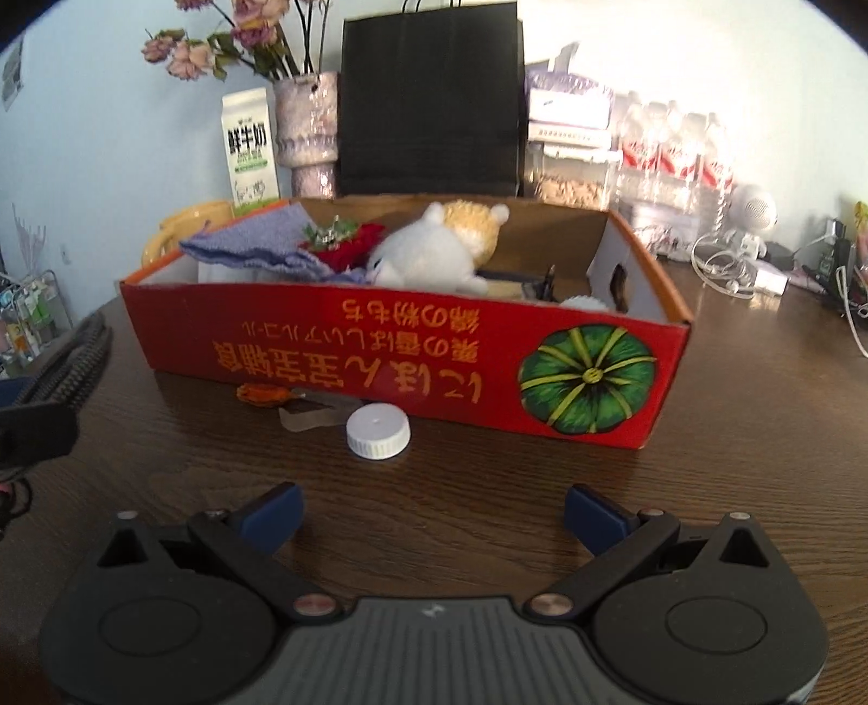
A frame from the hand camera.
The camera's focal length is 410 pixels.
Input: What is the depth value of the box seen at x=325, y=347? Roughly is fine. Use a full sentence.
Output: Relative to the camera, the box seen at x=325, y=347 sits at a depth of 19 cm.
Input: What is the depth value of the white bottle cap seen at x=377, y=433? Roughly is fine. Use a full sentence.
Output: Relative to the camera, the white bottle cap seen at x=377, y=433 sits at a depth of 18 cm.
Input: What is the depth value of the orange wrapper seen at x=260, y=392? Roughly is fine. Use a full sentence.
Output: Relative to the camera, the orange wrapper seen at x=260, y=392 sits at a depth of 21 cm.
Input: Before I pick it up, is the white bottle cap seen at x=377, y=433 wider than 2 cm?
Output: yes
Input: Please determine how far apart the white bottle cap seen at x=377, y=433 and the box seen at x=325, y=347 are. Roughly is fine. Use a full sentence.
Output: As the crow flies, the white bottle cap seen at x=377, y=433 to the box seen at x=325, y=347 is 5 cm.
